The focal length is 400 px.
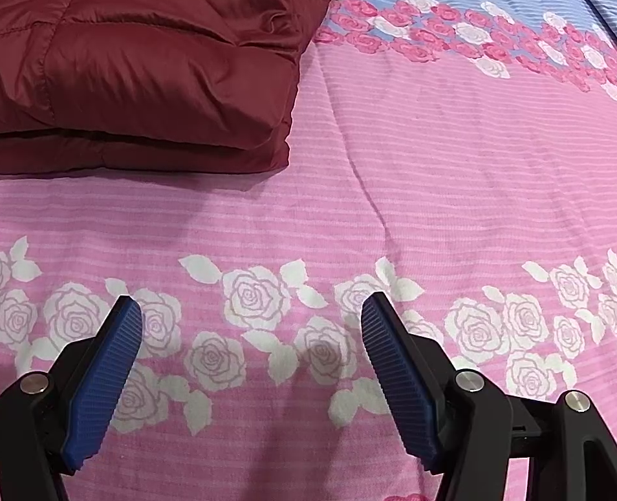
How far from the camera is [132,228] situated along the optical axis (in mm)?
147

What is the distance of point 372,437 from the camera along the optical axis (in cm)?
11.8

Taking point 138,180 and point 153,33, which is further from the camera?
point 138,180

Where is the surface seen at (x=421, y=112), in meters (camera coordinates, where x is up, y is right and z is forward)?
(0.079, 0.068, 0.220)

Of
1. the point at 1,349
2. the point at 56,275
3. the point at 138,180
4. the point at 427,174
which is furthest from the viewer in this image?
the point at 427,174

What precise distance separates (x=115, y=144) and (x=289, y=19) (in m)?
0.088

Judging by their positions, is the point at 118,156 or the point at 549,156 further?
the point at 549,156

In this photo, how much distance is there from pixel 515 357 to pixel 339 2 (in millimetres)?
303

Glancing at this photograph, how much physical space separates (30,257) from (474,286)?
17.9 centimetres

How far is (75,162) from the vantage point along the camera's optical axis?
14.5 centimetres

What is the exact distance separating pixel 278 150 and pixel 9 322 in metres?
0.127

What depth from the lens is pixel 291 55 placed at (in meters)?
0.140

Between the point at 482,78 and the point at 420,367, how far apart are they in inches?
9.91

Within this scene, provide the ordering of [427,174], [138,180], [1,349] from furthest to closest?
[427,174] > [138,180] > [1,349]

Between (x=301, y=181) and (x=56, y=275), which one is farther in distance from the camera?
(x=301, y=181)

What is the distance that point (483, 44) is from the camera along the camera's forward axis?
29.3 cm

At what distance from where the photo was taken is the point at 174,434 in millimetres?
109

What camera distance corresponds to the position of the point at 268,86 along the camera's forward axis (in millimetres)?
128

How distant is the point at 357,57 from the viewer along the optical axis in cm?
24.5

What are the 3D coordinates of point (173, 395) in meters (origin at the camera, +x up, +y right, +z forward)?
(-0.047, -0.041, 0.116)

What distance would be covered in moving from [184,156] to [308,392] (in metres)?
0.099

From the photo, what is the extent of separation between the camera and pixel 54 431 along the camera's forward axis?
0.061 metres

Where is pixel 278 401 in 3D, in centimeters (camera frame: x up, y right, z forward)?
(-4.8, -0.8, 12.1)
